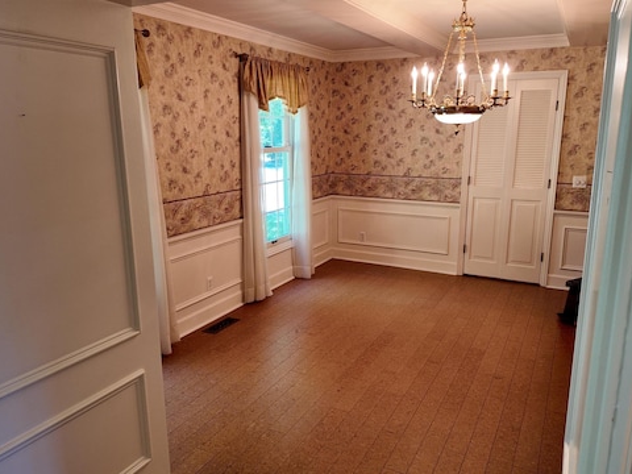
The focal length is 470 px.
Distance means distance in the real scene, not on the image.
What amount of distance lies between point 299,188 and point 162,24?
2.33 metres

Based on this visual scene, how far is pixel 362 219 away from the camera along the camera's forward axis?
635 cm

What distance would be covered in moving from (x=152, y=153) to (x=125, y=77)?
199cm

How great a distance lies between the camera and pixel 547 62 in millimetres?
4914

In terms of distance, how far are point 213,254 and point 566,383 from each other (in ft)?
10.1

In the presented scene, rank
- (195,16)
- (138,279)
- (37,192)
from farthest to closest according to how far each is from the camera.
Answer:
(195,16), (138,279), (37,192)

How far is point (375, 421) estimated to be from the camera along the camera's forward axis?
9.52 feet

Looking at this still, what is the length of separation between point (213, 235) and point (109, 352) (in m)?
2.83

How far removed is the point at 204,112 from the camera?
416cm

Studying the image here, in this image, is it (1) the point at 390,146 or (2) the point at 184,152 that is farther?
(1) the point at 390,146

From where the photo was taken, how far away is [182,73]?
387 cm

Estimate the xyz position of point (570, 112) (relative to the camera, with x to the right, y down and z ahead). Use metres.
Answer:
(2.66, -1.30, 4.92)

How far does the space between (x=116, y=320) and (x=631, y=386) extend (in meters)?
1.53

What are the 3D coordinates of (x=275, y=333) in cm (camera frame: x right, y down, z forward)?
(-35, 85, 417)

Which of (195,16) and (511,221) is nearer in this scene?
(195,16)

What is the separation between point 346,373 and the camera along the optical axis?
349cm

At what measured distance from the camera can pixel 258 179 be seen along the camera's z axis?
4733 millimetres

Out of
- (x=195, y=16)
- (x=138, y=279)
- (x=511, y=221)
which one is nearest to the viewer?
(x=138, y=279)

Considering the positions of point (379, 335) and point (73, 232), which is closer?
point (73, 232)

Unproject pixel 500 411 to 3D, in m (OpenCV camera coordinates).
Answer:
(1.17, 1.11, 3.00)

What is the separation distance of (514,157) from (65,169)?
4.91m

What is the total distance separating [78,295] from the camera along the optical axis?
1492 mm

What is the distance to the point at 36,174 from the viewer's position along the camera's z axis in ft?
4.35
